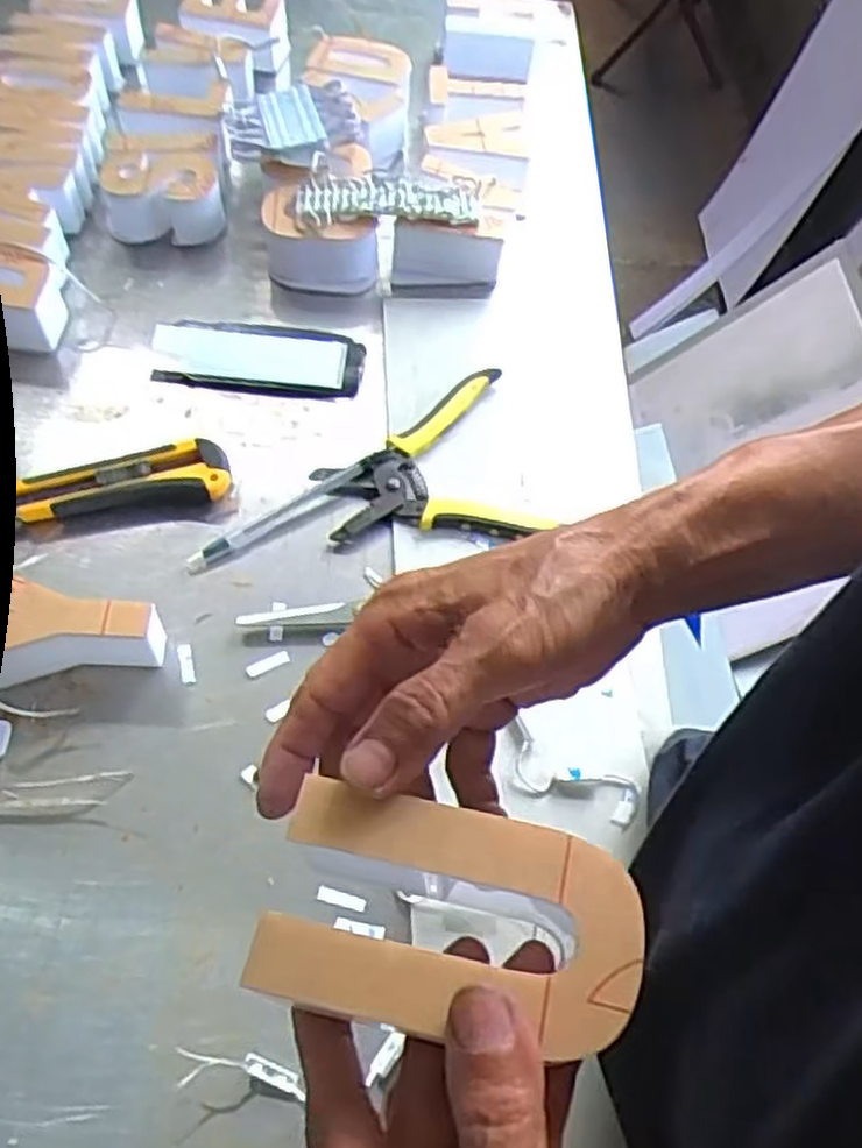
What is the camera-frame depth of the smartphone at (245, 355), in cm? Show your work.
Edge pixels: (151, 348), (364, 368)
Physical size across the view ≈ 15.3 cm
Apparent size = sqrt((364 - 151)^2 + (368 - 348)^2) = 214 px
Focal length ≈ 890 px
Distance from the camera = focal length * physical size / apparent size = 890 * 15.3 / 214 = 63.6 cm
